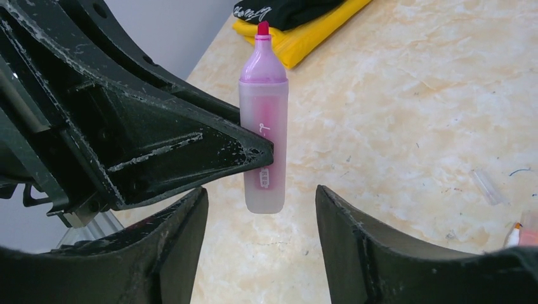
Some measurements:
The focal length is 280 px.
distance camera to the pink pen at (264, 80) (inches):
4.8
